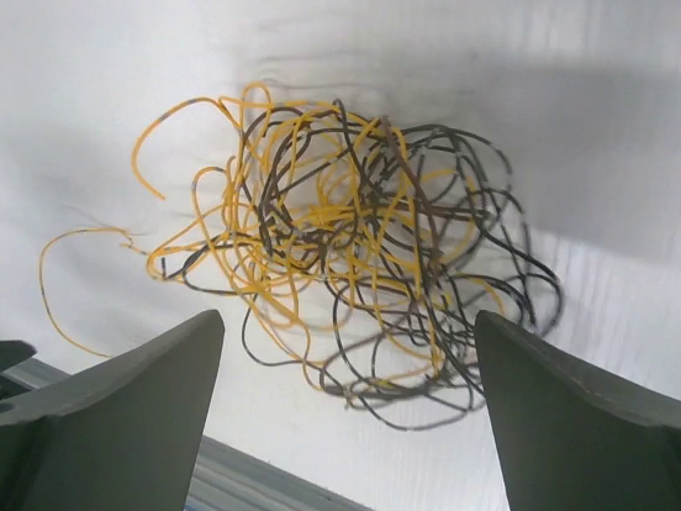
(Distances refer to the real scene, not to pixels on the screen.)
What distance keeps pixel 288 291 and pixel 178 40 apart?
13.2cm

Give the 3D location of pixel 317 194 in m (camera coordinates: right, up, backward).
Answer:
(-0.010, 0.029, -0.223)

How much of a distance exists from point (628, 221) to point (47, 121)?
0.316 m

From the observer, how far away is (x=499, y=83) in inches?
6.67

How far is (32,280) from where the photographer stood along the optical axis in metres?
0.379

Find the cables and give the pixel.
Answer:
[348, 265]

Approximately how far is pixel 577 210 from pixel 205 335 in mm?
137

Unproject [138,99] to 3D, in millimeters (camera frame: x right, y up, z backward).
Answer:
(-104, 81, -251)

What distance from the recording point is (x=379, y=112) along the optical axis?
0.636ft

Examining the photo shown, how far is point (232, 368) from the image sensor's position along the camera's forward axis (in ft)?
1.000

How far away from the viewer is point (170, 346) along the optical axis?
110 millimetres

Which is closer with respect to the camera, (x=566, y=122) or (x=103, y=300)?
(x=566, y=122)

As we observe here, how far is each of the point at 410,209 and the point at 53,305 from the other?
316 millimetres

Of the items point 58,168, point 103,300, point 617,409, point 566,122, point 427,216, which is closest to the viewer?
point 617,409

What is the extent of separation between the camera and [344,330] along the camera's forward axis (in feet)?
0.816

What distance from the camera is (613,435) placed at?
70 millimetres

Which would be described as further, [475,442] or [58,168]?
[58,168]

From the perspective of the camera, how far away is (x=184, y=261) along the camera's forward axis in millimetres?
285
